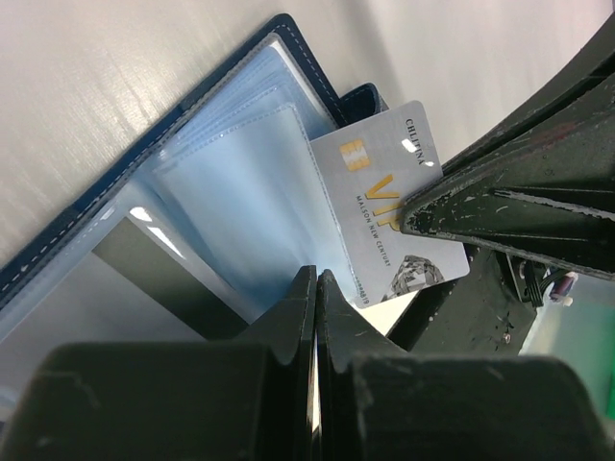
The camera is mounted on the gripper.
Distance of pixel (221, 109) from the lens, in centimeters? Around 12.0 cm
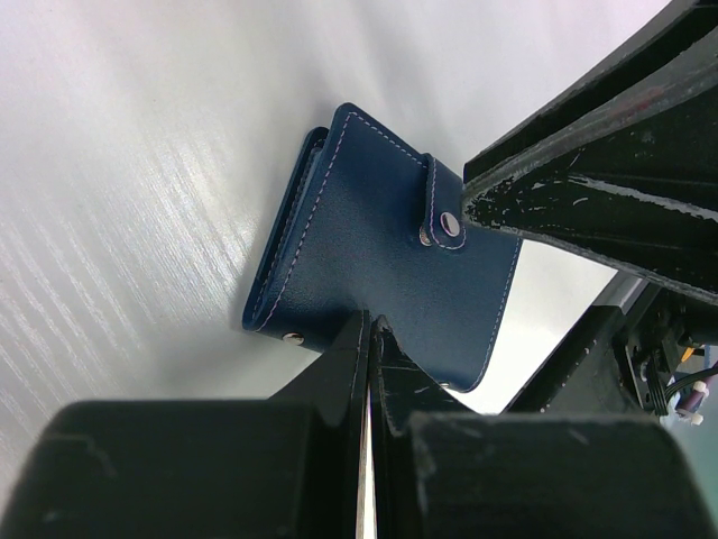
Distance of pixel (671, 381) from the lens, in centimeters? Around 33.9 cm
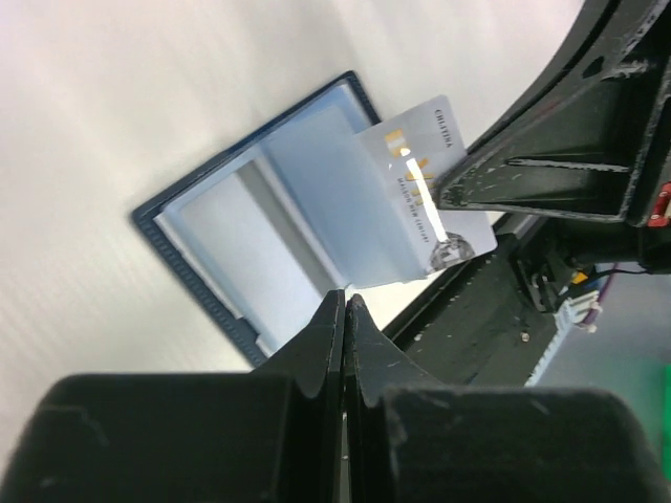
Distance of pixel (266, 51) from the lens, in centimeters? Around 22.7 cm
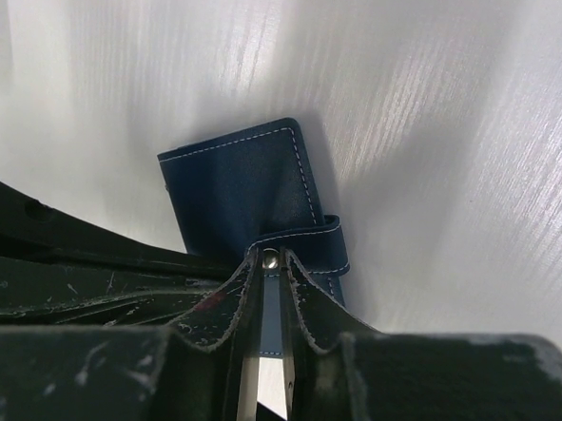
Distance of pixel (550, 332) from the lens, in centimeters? Around 12.7 cm
